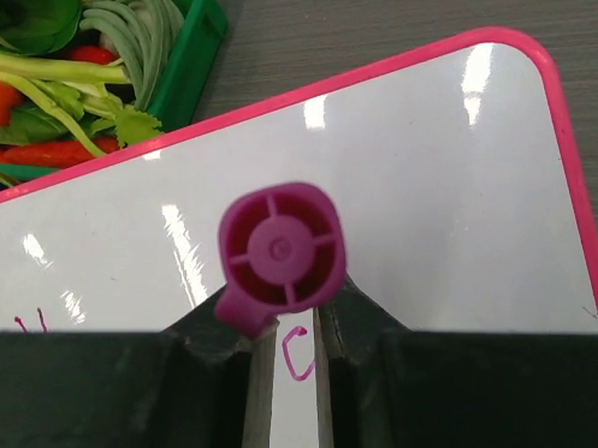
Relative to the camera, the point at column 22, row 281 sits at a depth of 25.3 centimeters.
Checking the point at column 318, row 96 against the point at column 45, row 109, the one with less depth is the point at column 318, row 96.
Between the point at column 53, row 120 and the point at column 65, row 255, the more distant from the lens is the point at column 53, row 120.
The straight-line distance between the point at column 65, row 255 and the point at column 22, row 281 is 3.4 centimeters.
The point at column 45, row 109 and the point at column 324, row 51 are 26.6 centimeters apart.
